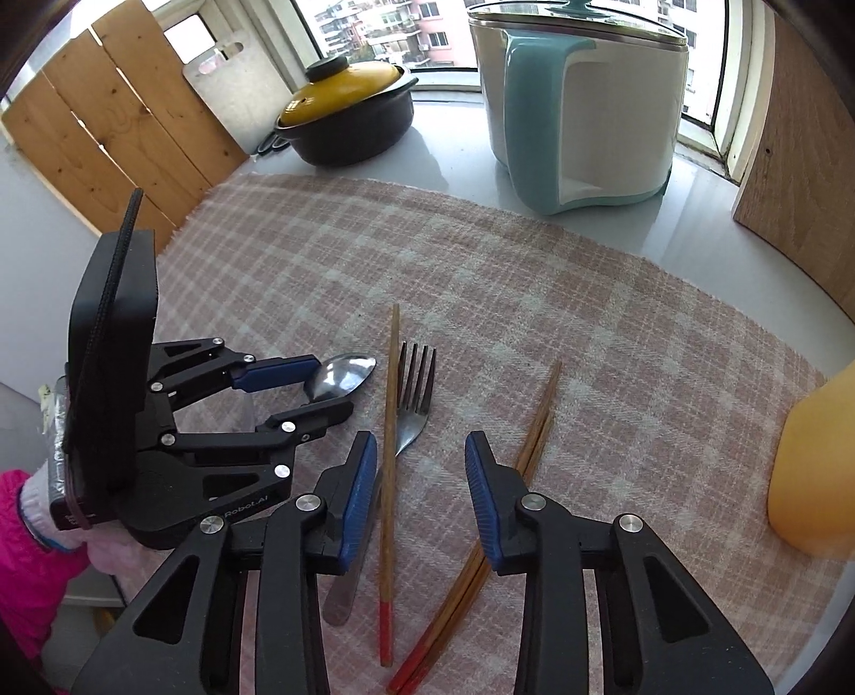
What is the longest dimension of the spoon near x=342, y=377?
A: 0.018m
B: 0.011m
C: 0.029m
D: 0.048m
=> D
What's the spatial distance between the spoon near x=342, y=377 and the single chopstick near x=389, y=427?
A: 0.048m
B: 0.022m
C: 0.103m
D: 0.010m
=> A
